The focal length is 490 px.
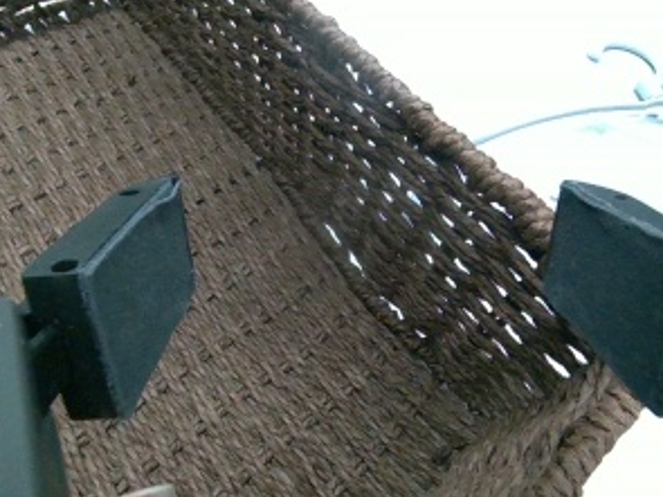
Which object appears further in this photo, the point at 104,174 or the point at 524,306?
the point at 104,174

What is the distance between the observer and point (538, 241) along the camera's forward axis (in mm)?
139

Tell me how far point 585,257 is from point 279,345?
0.161 m

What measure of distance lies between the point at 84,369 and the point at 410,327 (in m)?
0.176

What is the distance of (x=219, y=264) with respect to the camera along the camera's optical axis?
24.9 cm

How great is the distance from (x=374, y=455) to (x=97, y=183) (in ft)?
0.657

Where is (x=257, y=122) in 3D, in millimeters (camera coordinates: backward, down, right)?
(-267, -68, -40)

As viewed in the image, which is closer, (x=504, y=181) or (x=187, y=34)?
(x=504, y=181)

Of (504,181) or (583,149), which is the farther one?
(583,149)

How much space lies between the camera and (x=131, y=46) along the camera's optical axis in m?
0.326

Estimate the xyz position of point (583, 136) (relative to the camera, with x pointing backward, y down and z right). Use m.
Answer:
(-0.331, -0.077, 0.173)

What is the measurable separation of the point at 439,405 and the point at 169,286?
162mm

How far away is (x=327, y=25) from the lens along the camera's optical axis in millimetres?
176

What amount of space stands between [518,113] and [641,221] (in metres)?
0.279

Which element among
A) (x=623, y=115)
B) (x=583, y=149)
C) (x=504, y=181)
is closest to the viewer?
(x=504, y=181)

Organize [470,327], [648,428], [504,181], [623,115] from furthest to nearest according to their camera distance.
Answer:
[623,115], [648,428], [470,327], [504,181]

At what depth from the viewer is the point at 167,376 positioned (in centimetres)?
21.7

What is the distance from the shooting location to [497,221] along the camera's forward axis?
149 millimetres

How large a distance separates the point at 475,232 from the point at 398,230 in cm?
4.4

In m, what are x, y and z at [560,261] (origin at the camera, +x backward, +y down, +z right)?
(-0.101, 0.003, 0.048)

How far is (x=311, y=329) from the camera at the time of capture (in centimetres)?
23.6

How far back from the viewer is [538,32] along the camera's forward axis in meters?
0.389

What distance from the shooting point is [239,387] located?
0.218 meters
